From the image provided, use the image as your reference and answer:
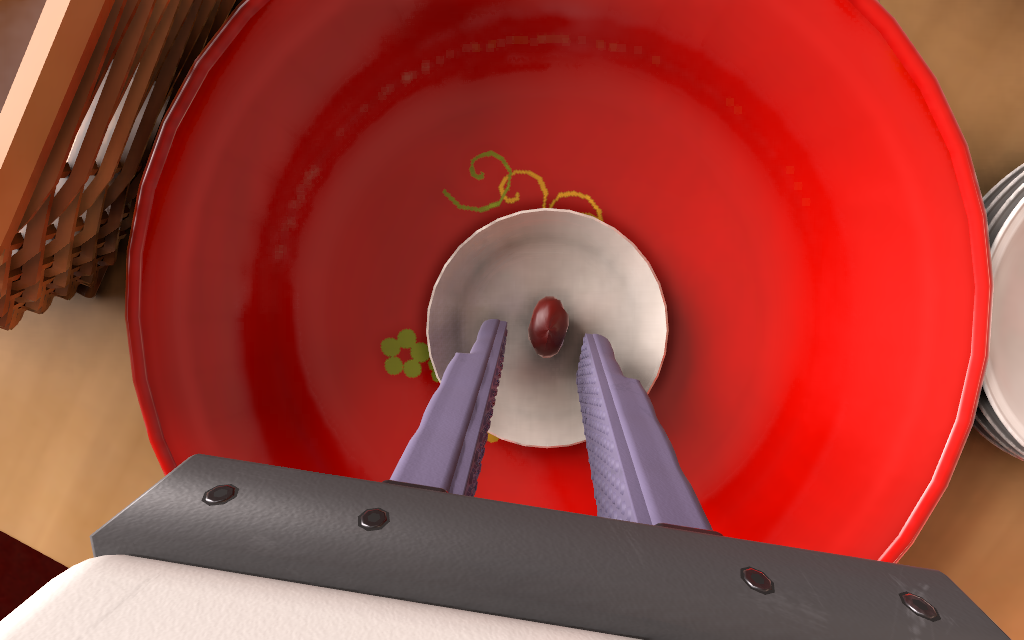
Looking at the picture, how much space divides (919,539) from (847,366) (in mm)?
111

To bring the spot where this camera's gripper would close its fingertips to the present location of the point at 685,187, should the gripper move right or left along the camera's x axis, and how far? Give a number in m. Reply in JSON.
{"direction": "right", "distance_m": 0.068}

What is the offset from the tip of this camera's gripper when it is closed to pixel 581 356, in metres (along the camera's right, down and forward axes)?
(0.017, 0.002, -0.009)

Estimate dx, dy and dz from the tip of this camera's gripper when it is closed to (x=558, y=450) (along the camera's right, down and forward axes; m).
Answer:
(0.010, 0.052, 0.020)

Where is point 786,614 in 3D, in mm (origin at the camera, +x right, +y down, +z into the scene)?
(38, 41, 62)

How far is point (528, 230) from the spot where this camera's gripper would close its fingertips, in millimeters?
57

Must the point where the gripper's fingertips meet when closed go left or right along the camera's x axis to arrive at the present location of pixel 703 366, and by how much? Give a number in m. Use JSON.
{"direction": "right", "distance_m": 0.080}

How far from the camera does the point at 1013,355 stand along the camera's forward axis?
0.609 ft

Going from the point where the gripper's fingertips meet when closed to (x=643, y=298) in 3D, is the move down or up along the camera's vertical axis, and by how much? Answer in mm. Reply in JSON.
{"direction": "up", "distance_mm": 24}

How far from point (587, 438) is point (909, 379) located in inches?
5.56

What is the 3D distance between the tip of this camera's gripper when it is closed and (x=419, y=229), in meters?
0.085

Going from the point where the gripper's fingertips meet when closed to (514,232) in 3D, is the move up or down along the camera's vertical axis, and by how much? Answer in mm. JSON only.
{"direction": "up", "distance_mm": 55}

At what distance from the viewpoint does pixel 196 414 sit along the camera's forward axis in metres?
0.196

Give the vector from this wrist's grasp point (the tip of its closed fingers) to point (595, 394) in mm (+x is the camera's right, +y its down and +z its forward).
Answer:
(15, 12, -51)

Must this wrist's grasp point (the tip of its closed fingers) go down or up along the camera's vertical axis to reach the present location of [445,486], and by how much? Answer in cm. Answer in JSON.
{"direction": "down", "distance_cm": 2.0}

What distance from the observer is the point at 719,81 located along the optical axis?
0.644 feet

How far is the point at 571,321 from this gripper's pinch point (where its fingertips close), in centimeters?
2.2

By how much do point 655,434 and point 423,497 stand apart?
7.4 cm

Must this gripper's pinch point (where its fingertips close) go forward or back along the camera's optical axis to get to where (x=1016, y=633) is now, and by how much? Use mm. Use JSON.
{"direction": "forward", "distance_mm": 23}

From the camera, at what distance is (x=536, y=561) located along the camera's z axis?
0.213 ft
